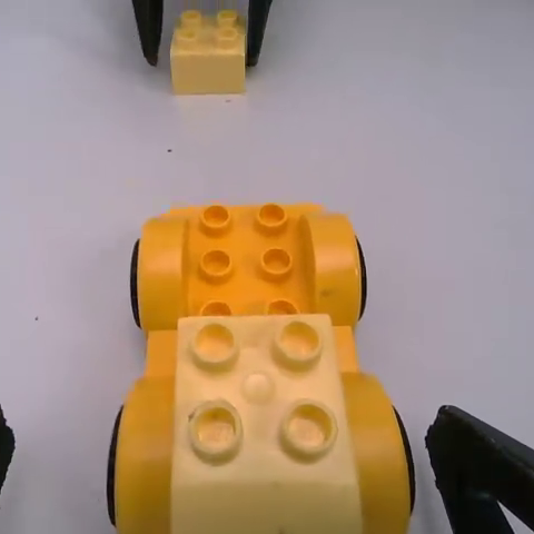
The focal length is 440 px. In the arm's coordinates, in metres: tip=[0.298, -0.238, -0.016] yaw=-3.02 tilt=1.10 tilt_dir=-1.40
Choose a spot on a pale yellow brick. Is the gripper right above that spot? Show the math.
Pale yellow brick: pixel (263, 477)
Where the gripper would land: (217, 428)
Gap right in the image ~ 0.008 m
Gap up in the image ~ -0.013 m
Image right, in the arm's axes = (cos(yaw), sin(yaw)) = (cos(-3.02), sin(-3.02)) = (-0.993, -0.121)
Image up, in the arm's axes = (-sin(yaw), cos(yaw)) = (0.121, -0.993)
Move = gap right * image right + gap up * image up = 0.008 * (-0.993, -0.121) + (-0.013) * (0.121, -0.993) = (-0.010, 0.012) m
New position = tip + move = (0.298, -0.238) + (-0.010, 0.012) = (0.288, -0.226) m
Length of the move = sqrt((-0.010)**2 + 0.012**2) = 0.016 m
Lined up (within 0.02 m)? 0.016 < 0.02, so yes
